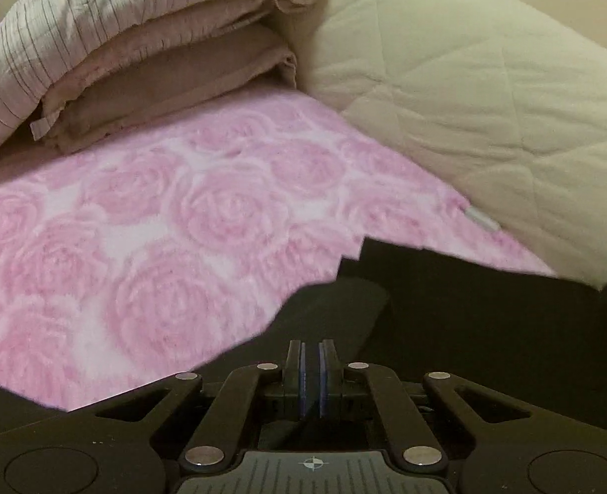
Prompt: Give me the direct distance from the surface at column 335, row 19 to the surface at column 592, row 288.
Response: 52.7 cm

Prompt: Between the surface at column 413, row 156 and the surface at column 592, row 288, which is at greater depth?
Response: the surface at column 413, row 156

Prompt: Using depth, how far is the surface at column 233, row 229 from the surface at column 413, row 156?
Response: 27.5 cm

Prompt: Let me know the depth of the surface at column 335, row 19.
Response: 52.1 cm

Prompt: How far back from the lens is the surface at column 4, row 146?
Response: 43.8 cm

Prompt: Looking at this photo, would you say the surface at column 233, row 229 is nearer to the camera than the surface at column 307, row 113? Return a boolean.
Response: true

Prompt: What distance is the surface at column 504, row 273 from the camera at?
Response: 32.9 cm

